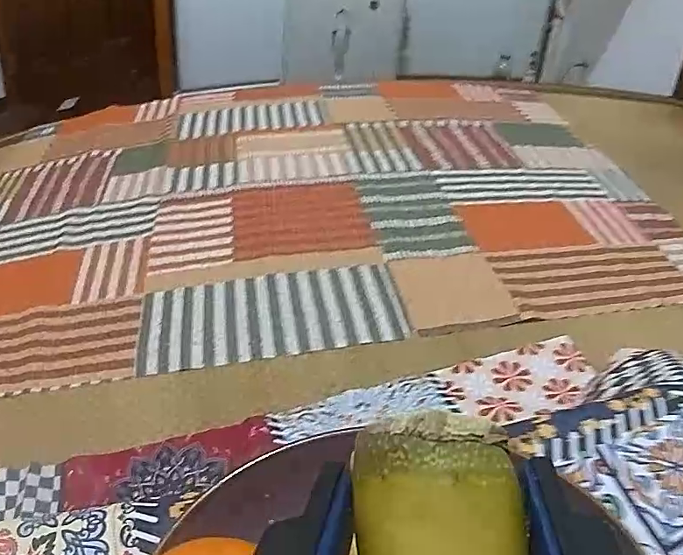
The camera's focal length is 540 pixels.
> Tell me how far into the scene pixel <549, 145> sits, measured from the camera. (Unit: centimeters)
94.7 centimeters
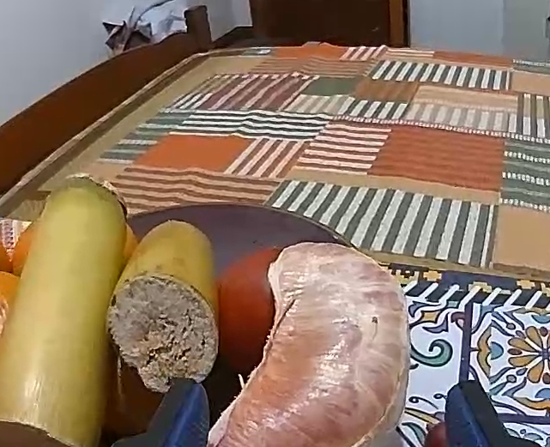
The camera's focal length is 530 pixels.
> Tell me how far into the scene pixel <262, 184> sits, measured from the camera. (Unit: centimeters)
73.1 centimeters
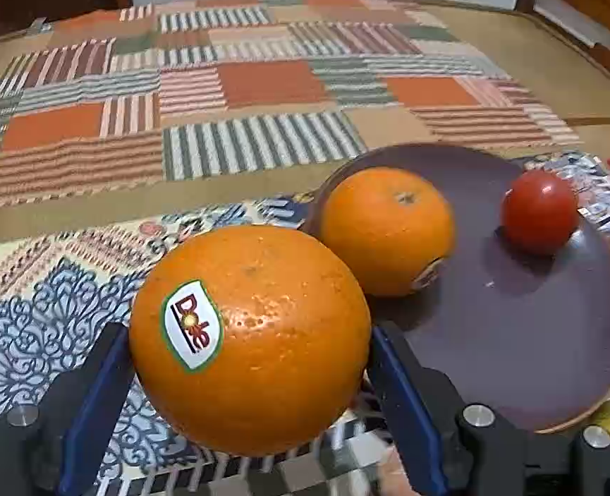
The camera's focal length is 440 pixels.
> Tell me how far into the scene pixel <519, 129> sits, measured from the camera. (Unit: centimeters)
72.9 centimeters
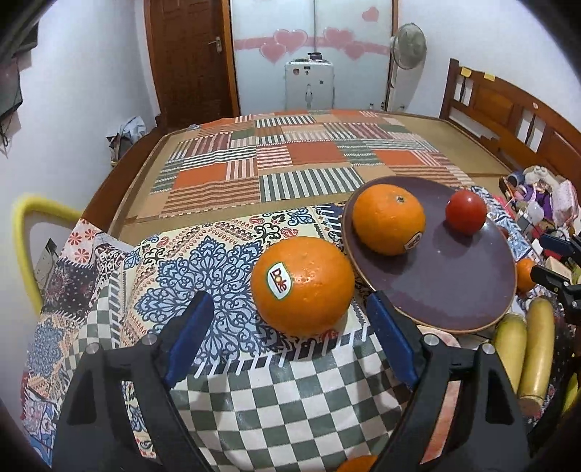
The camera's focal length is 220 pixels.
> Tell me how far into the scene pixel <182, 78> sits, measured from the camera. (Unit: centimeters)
179.4 centimeters
